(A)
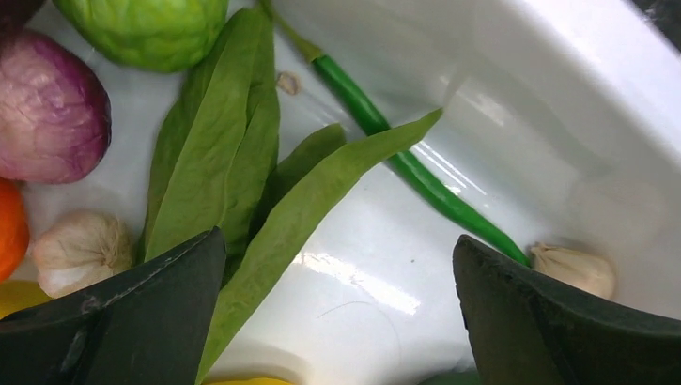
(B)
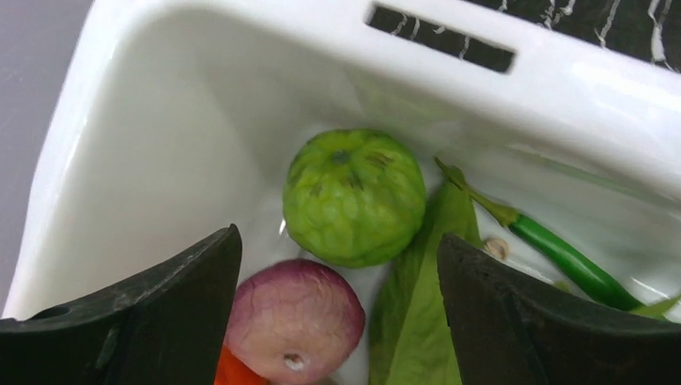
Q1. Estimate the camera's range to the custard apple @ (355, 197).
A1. about 18 cm

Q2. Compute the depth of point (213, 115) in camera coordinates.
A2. about 18 cm

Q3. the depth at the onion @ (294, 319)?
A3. about 20 cm

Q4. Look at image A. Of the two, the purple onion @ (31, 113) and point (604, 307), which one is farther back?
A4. the purple onion @ (31, 113)

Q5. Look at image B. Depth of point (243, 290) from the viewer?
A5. about 21 cm

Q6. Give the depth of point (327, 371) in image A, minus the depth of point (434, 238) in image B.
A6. 7 cm

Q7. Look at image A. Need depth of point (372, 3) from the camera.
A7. about 16 cm

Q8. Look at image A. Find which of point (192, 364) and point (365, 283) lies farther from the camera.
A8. point (365, 283)

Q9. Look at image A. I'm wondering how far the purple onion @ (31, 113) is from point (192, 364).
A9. about 13 cm

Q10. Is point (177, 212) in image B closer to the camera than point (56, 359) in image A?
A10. nope

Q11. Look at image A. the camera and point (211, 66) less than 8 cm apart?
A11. nope

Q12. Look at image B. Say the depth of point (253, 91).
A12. about 17 cm

